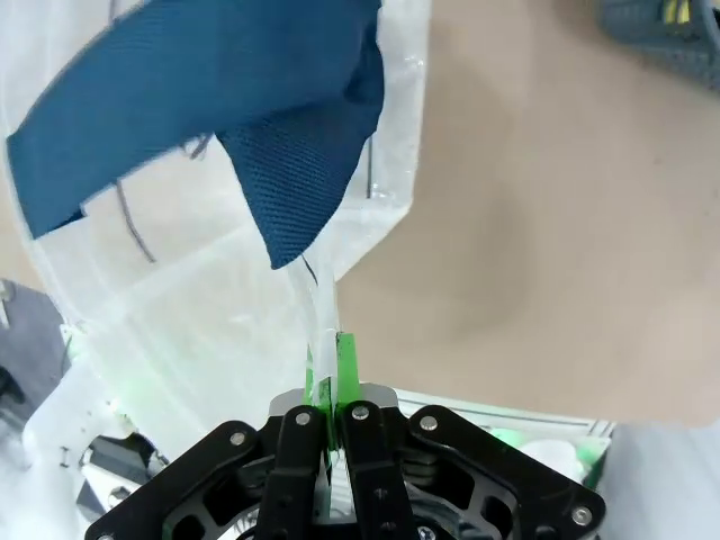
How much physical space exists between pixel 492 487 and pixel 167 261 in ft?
1.344

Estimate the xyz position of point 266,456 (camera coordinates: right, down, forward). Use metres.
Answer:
(-0.025, 0.047, 0.098)

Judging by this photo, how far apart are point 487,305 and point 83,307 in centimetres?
49.1

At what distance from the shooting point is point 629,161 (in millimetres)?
294

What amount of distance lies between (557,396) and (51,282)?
66.2 centimetres

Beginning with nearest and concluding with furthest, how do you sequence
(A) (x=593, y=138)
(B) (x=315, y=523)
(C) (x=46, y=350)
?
(B) (x=315, y=523) < (A) (x=593, y=138) < (C) (x=46, y=350)

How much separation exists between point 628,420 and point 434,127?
422mm

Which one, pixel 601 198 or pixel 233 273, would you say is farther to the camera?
pixel 233 273

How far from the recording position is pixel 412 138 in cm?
32.1

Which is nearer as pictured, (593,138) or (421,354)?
(593,138)

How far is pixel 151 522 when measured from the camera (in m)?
0.069

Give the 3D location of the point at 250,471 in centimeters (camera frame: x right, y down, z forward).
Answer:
(-2.9, 5.0, 9.5)

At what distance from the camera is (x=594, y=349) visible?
378mm

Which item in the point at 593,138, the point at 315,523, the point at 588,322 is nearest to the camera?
the point at 315,523

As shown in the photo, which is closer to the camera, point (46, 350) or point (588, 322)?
point (588, 322)

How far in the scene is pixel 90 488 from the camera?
35.33 inches

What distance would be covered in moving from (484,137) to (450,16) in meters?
0.105

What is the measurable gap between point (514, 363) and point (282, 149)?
359 millimetres

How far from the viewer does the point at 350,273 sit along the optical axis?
1.261 ft

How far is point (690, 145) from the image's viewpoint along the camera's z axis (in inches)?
10.76

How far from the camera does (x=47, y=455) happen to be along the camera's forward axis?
18.92 inches

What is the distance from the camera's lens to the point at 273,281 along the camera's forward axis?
1.302ft

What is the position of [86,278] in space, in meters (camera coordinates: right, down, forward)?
(-0.349, 0.001, 0.435)
